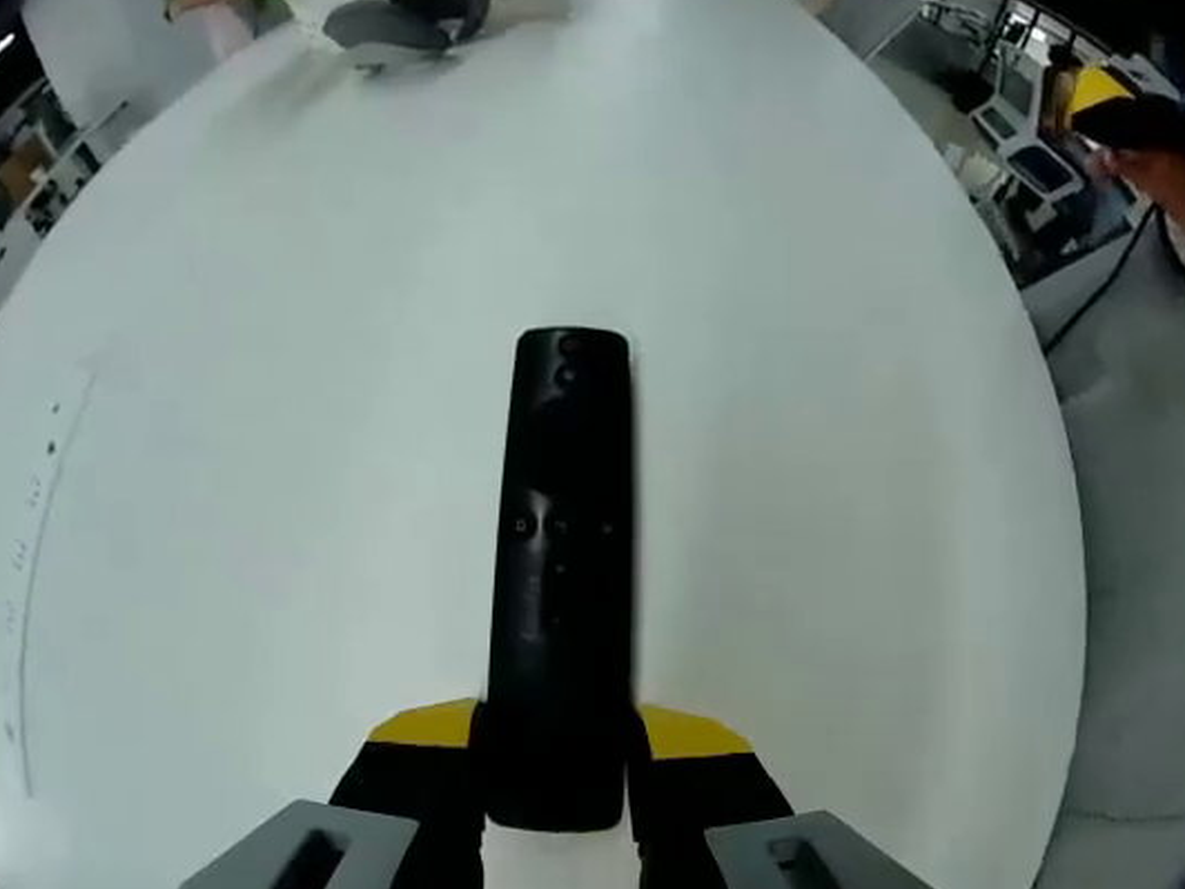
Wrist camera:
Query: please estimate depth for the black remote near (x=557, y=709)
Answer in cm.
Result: about 10.5 cm
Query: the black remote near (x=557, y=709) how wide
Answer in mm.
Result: about 36 mm
